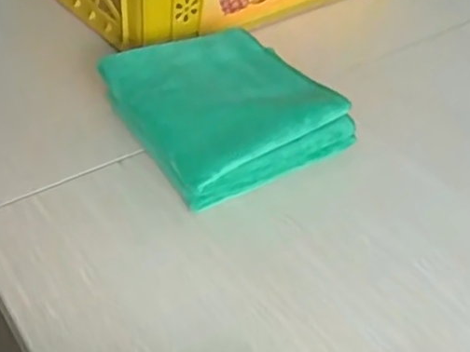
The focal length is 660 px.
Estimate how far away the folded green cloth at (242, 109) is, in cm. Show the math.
Edge pixels: (161, 171), (342, 94)
Actual size ≈ 17.5 cm
Size in the image = sqrt((342 - 161)^2 + (171 - 94)^2) = 197 px
Distance = focal length * actual size / size in the image = 660 * 17.5 / 197 = 58.6 cm
